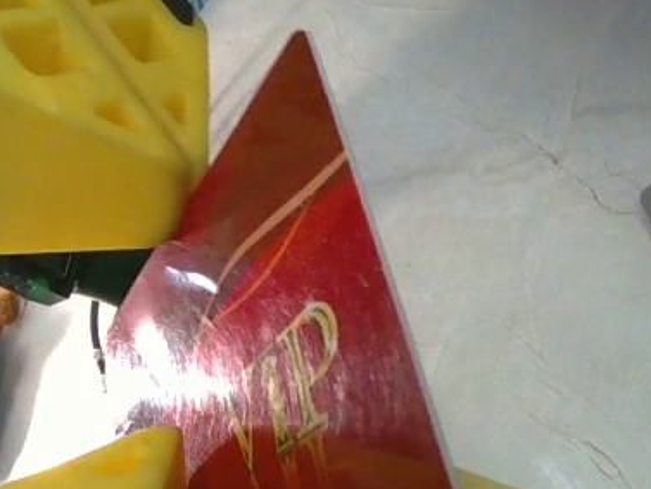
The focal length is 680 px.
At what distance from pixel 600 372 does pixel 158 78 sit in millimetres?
167

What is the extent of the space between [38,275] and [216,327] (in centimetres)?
32.1

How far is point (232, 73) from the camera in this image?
496 millimetres

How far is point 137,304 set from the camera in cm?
11.8

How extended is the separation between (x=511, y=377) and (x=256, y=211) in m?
0.178

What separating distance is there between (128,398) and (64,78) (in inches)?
2.23

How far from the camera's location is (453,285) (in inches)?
10.60

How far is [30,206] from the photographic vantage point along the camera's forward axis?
3.77 inches

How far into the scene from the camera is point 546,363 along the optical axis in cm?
23.0

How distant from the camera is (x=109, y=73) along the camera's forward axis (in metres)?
0.097

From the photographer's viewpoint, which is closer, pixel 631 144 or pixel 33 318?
pixel 631 144

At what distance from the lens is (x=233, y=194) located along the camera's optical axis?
86 mm

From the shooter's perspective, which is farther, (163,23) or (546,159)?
(546,159)

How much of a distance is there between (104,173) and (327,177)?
0.041 meters

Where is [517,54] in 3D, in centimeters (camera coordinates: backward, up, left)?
(-28.2, 7.7, -7.7)

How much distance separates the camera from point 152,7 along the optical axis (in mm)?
112

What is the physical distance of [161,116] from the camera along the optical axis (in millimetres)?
99

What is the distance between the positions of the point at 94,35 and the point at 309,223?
5.5 cm

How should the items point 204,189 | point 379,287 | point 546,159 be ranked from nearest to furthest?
point 379,287 < point 204,189 < point 546,159

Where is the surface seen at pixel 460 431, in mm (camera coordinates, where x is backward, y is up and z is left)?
(-247, -64, -46)

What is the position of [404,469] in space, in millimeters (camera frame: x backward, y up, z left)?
(-56, -18, -6)

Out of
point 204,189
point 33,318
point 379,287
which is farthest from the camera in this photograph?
point 33,318

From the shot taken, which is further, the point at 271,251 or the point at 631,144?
the point at 631,144
